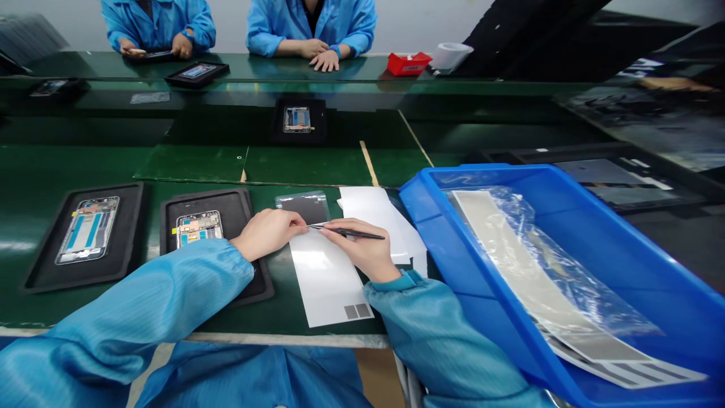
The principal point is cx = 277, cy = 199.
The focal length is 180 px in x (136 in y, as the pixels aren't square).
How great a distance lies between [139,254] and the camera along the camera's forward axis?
0.327 meters

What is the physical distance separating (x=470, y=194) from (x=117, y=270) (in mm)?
687

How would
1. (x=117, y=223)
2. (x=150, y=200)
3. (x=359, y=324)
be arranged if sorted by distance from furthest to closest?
(x=150, y=200)
(x=117, y=223)
(x=359, y=324)

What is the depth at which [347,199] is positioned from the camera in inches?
14.93

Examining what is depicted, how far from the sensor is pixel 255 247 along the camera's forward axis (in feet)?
0.798

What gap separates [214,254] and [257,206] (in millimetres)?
180

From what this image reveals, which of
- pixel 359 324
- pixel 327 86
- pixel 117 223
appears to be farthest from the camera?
pixel 327 86

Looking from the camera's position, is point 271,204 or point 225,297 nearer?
point 225,297

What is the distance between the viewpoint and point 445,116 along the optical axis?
727 mm

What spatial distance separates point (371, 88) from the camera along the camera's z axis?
861mm

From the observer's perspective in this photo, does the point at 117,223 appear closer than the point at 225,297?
No

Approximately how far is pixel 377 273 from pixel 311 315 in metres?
0.132

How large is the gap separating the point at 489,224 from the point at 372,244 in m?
0.274

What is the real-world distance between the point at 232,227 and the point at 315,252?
160 millimetres

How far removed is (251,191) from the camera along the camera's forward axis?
39.9 centimetres

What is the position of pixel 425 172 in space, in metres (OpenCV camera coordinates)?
(0.256, -0.062, 0.311)

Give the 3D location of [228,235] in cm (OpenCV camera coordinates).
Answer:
(-8.7, 8.2, 31.1)

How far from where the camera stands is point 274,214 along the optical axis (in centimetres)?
26.2

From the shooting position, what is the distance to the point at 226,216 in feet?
1.092

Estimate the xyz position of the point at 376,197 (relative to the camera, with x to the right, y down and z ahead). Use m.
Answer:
(0.207, -0.005, 0.378)

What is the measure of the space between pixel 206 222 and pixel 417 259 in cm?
38.6

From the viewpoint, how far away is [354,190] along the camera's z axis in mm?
390
